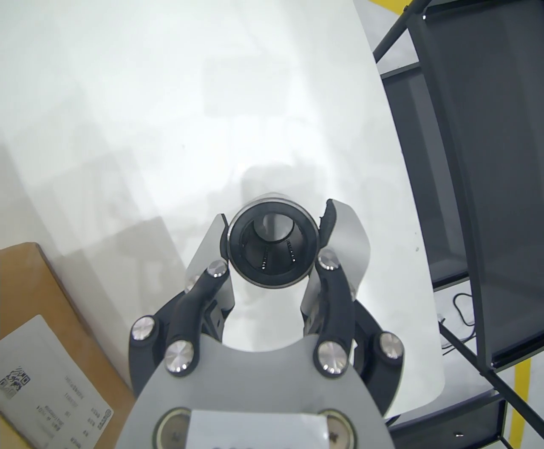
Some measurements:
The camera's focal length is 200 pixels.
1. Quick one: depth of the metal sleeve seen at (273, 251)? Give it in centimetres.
12.8
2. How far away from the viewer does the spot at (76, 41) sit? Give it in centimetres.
15.3
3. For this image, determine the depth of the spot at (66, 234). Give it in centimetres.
18.9
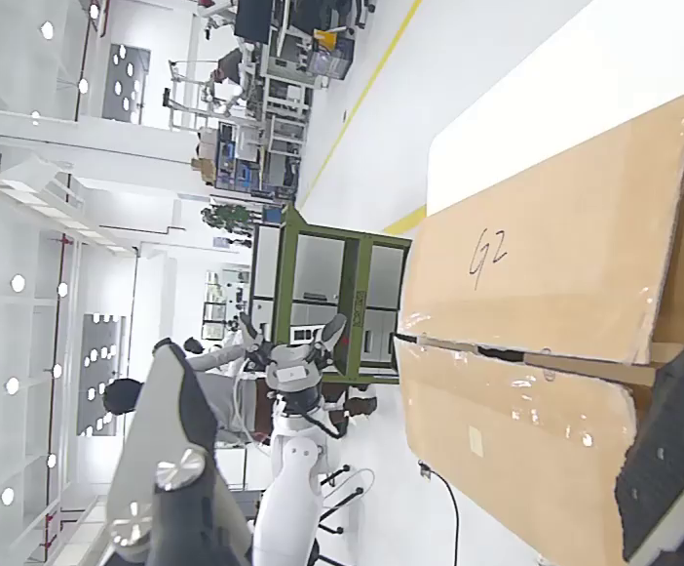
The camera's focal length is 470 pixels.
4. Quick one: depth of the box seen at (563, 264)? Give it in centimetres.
24.0
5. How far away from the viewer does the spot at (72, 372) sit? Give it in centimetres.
638.3
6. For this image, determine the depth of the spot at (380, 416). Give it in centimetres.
292.2
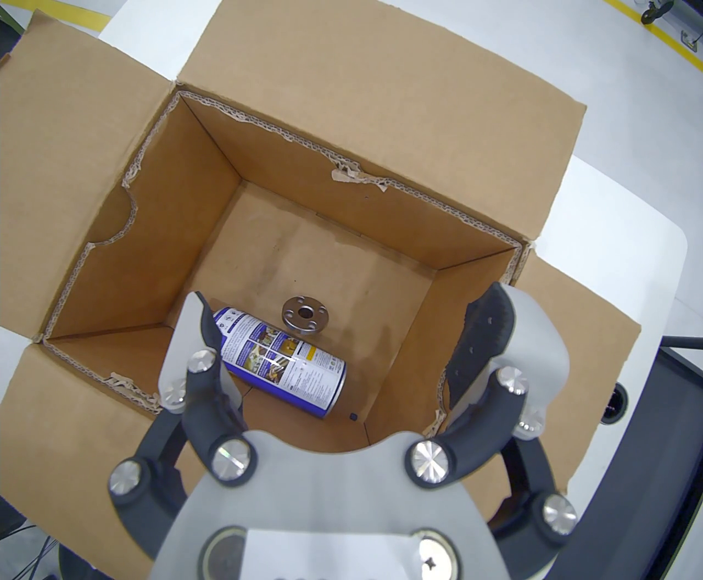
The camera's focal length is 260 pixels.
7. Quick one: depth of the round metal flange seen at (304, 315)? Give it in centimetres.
32.5
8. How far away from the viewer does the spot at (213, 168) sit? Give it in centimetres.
28.4
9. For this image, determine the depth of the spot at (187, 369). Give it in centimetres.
8.5
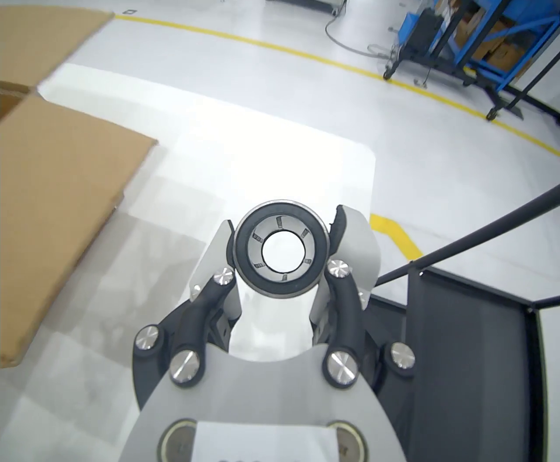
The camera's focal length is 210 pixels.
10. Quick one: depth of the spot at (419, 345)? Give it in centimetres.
43.2
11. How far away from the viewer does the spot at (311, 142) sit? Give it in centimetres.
37.3
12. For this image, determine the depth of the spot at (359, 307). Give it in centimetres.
7.3
